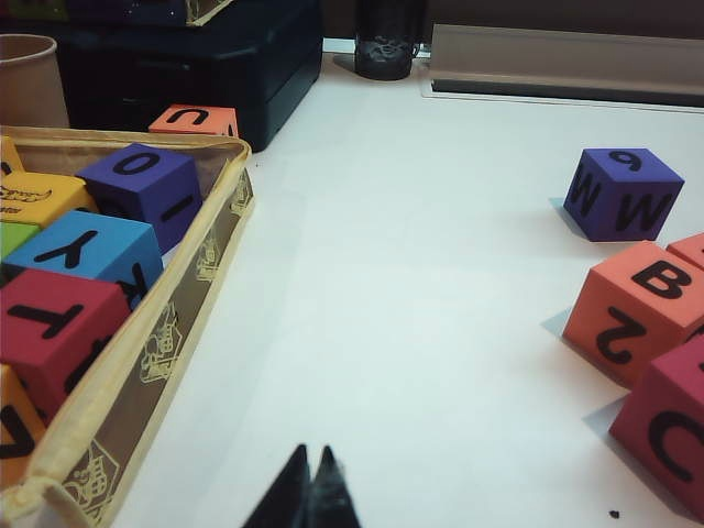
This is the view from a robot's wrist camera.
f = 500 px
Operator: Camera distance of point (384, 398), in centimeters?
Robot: 25.0 centimeters.
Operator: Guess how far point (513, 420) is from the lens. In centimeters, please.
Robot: It's 24.3 centimeters away.
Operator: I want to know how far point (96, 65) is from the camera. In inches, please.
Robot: I'd estimate 16.2 inches.
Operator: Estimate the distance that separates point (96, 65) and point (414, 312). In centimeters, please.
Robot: Estimated: 33.5 centimeters.
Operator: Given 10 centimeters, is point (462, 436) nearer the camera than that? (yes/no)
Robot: No.
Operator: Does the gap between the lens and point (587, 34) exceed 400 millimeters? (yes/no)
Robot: Yes.
